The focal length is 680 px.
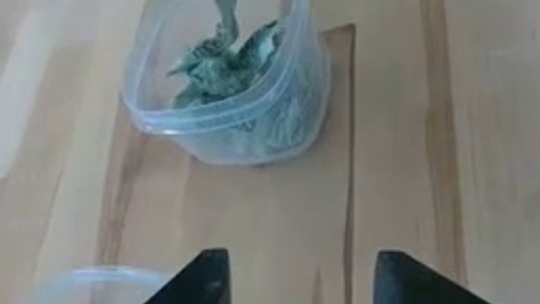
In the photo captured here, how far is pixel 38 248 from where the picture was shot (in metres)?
0.354

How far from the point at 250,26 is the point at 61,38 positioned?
6.19 inches

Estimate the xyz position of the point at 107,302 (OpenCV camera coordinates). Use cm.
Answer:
(-7.6, 7.0, 31.3)

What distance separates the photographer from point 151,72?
307 mm

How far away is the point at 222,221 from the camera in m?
0.308

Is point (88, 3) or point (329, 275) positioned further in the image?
point (88, 3)

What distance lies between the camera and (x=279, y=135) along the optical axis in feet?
0.966

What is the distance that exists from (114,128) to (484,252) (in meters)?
0.217

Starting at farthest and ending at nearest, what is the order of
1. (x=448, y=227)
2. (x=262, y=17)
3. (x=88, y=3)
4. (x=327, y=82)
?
(x=88, y=3) > (x=262, y=17) > (x=327, y=82) > (x=448, y=227)

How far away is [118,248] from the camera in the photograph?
32.9 centimetres

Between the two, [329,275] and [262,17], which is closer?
[329,275]

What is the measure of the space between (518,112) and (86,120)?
0.786 ft

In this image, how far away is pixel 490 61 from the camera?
288 millimetres

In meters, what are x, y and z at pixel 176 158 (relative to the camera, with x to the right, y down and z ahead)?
(-0.048, 0.003, 0.343)

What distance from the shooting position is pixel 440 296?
88 millimetres

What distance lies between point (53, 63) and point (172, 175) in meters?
0.157

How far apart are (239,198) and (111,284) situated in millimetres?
74

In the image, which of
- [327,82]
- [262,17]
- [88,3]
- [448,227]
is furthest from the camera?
[88,3]

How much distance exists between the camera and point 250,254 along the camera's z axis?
0.954 feet

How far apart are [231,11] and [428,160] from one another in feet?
0.357

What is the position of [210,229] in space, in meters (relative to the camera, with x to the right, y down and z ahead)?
(-0.028, 0.035, 0.309)

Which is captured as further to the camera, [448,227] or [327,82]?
[327,82]

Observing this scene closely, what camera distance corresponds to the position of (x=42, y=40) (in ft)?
1.531
